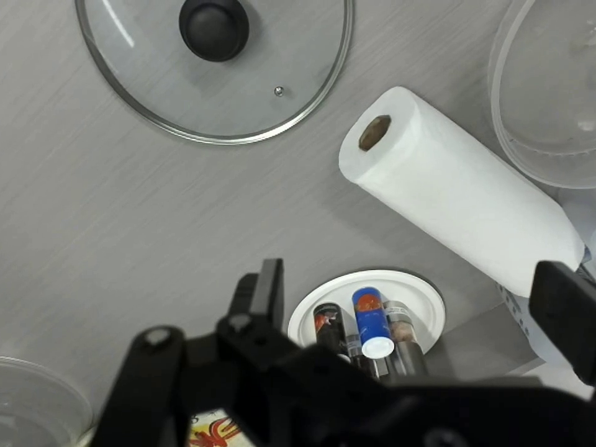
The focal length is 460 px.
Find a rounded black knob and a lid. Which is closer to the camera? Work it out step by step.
Rounded black knob: pixel (213, 19), depth ≈ 37.2 cm
Lid: pixel (263, 59), depth ≈ 44.6 cm
Depths: 37.2 < 44.6
Closer: rounded black knob
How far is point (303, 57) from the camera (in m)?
0.45
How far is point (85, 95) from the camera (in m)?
0.45
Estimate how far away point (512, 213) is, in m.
0.48
